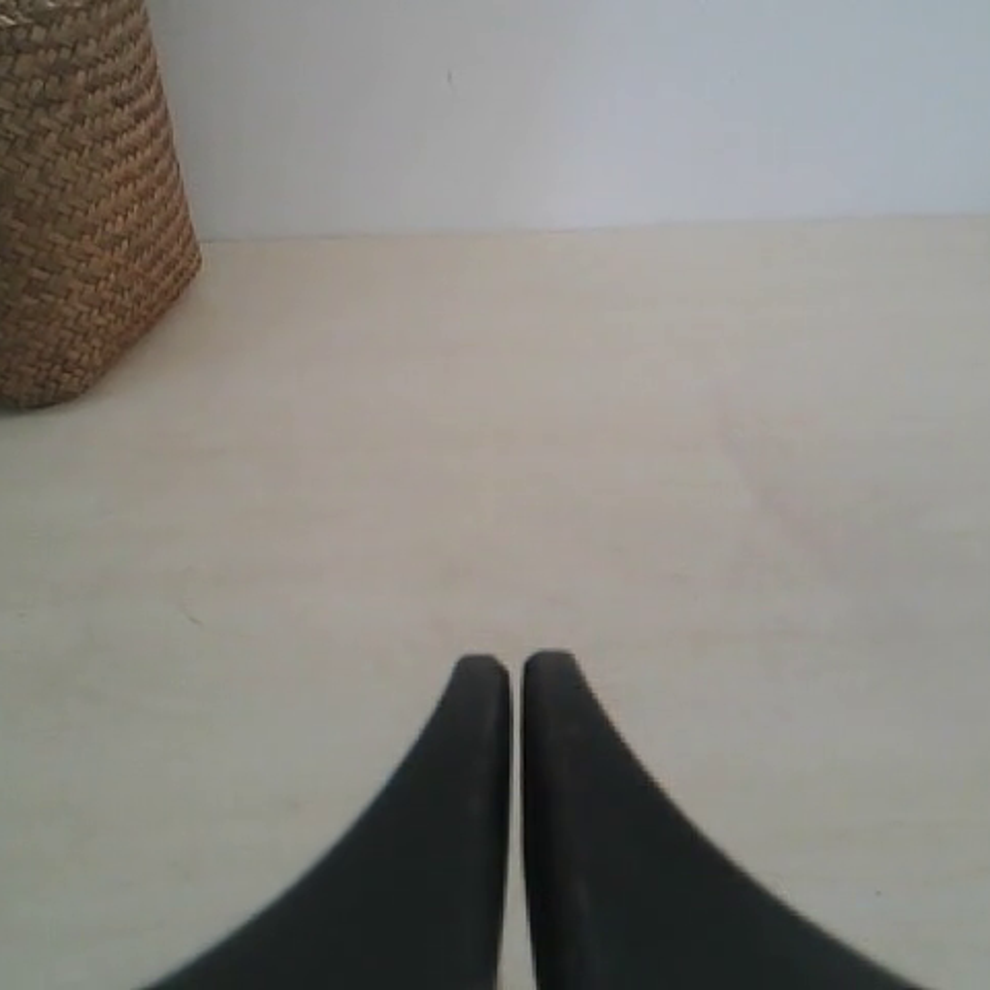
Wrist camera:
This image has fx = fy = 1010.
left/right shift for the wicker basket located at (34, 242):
Left 208 mm.
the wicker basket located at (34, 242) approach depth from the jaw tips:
351 mm.
